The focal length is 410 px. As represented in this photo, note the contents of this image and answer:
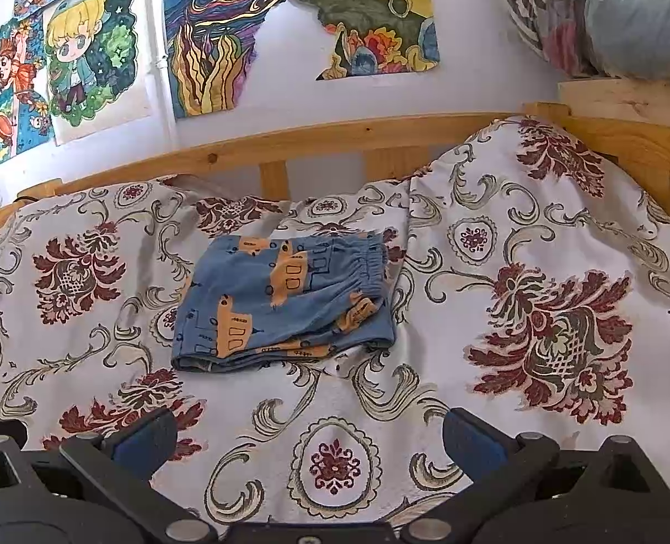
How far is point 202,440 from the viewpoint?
0.294 m

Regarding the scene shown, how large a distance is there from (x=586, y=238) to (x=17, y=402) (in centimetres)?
61.5

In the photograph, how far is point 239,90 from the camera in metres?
0.747

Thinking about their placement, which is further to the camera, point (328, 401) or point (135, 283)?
point (135, 283)

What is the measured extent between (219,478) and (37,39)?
1043 mm

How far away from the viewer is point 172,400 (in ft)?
1.131

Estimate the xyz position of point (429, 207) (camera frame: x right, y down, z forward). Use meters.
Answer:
(0.125, -0.087, 0.535)

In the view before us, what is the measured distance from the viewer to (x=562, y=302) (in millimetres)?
320

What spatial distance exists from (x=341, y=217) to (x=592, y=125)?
450 mm

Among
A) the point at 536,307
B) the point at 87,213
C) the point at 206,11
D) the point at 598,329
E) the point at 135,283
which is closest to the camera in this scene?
the point at 598,329

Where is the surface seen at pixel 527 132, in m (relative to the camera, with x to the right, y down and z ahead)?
(0.285, -0.211, 0.539)

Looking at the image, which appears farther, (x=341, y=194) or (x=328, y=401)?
(x=341, y=194)

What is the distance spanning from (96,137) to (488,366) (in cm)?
88.2

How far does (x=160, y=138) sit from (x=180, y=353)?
1.895 ft

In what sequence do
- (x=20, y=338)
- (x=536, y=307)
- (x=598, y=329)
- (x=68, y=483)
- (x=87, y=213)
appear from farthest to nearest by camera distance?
(x=87, y=213) → (x=20, y=338) → (x=536, y=307) → (x=598, y=329) → (x=68, y=483)

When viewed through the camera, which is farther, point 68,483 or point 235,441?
point 235,441

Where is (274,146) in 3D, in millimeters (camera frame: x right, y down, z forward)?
(-107, -231, 724)

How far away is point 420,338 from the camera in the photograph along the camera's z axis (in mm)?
359

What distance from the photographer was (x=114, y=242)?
55.3cm

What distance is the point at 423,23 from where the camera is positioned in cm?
69.0

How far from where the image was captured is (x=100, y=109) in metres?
0.749

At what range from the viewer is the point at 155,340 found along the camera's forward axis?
16.96 inches

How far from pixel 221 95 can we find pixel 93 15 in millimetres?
390
